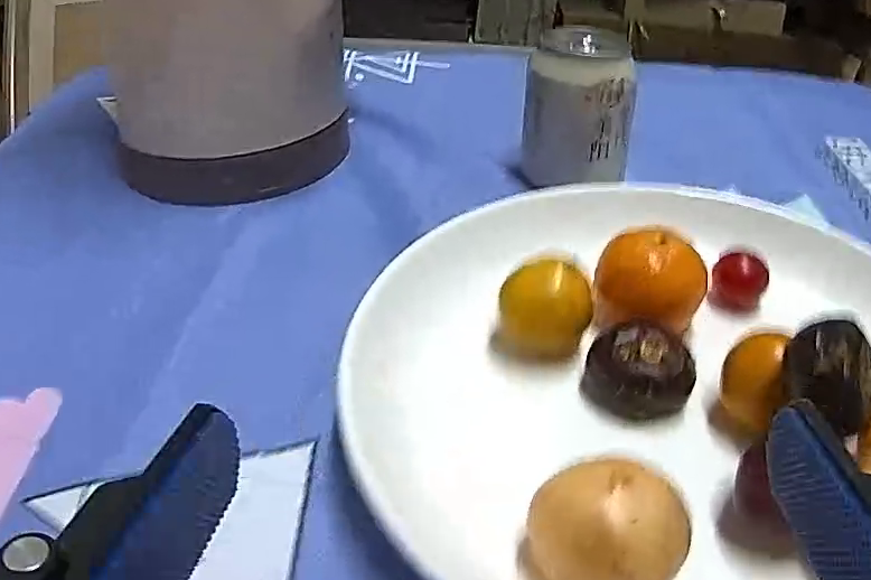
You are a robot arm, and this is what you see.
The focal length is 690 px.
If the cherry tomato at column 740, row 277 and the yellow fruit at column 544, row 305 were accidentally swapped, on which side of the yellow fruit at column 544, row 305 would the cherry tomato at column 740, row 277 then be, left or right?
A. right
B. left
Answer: B
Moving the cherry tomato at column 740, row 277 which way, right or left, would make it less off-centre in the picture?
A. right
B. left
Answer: B
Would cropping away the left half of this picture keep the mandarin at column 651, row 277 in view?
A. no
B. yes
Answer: B
